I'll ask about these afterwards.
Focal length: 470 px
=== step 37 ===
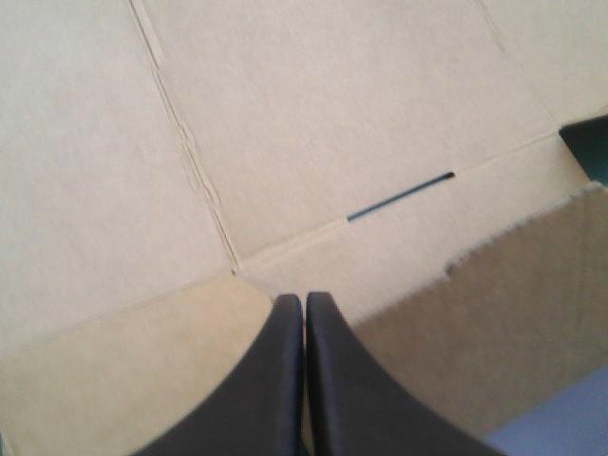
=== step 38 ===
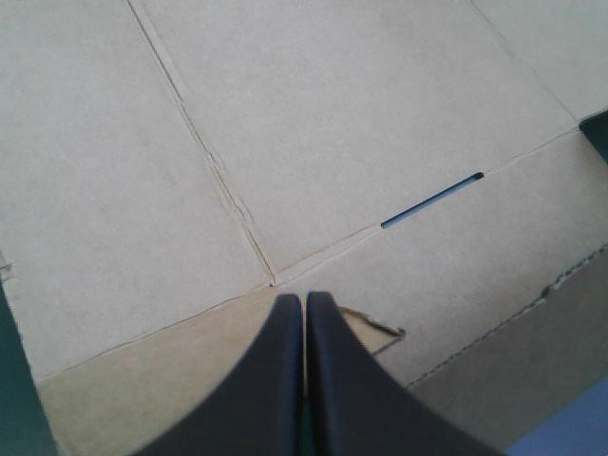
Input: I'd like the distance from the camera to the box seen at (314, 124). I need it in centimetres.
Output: 25.0 centimeters
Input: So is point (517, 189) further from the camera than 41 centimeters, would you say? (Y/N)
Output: N
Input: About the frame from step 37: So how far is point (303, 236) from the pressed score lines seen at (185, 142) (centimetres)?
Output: 8.0 centimeters
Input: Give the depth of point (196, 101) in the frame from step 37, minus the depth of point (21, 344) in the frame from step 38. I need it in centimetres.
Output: 4.3 centimeters
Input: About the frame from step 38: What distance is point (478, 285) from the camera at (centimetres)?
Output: 22.4 centimeters
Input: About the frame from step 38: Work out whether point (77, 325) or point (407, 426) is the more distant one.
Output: Point (77, 325)
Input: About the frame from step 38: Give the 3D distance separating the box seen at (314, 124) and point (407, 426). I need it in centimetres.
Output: 20.0 centimeters
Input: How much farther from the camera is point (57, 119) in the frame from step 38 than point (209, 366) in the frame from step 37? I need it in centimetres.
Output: 3.9 centimeters
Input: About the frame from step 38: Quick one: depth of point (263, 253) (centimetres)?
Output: 22.7 centimeters
